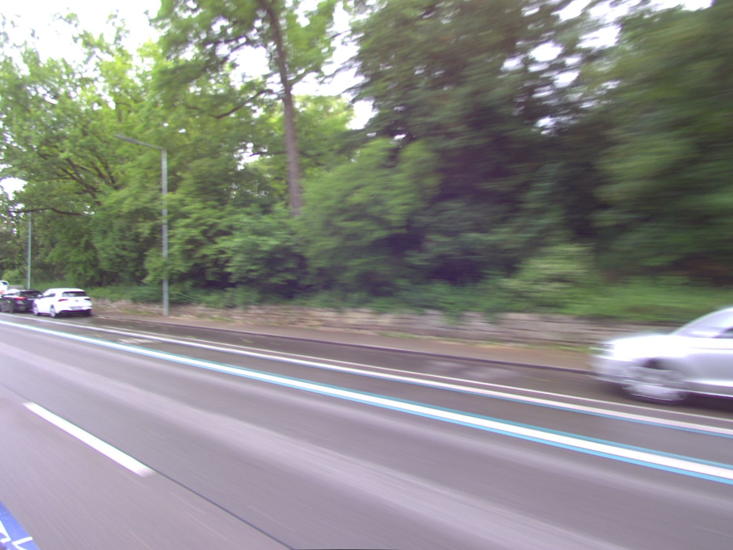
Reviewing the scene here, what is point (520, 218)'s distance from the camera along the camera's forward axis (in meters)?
12.8

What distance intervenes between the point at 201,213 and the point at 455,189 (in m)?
11.8

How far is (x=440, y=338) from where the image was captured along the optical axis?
1286 centimetres

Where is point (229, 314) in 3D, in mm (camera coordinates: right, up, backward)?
(-5939, -1639, -19526)

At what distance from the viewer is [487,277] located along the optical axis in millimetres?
13283

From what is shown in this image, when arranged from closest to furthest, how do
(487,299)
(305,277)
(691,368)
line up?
(691,368) < (487,299) < (305,277)

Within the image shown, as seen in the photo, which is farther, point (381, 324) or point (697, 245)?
point (381, 324)

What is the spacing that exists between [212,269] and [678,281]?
1677cm

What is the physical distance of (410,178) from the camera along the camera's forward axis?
13262 millimetres

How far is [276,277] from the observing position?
18.6m

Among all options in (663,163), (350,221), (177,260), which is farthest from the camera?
(177,260)

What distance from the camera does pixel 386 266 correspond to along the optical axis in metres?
14.2

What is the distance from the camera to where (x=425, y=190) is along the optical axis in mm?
14290

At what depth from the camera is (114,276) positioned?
32329 millimetres

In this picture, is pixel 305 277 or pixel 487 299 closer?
pixel 487 299

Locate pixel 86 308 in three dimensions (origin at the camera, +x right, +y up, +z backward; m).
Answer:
(-14.48, -1.67, -23.07)

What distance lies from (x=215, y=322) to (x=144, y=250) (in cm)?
927

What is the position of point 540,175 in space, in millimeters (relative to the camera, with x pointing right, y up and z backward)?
(5301, 2961, -14207)

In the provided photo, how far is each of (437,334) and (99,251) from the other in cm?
2864

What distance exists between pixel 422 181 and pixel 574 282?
530 cm

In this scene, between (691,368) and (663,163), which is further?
(663,163)

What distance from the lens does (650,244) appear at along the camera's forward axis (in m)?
10.9

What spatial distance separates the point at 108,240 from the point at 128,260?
197cm
